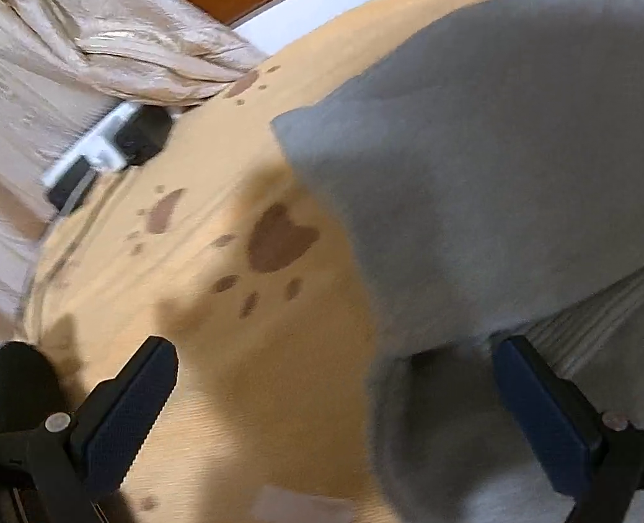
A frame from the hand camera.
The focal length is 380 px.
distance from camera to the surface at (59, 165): 39.8 cm
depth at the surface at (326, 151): 20.2 cm
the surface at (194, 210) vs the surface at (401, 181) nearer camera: the surface at (401, 181)
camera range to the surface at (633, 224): 10.3 cm
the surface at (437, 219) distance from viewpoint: 14.8 cm
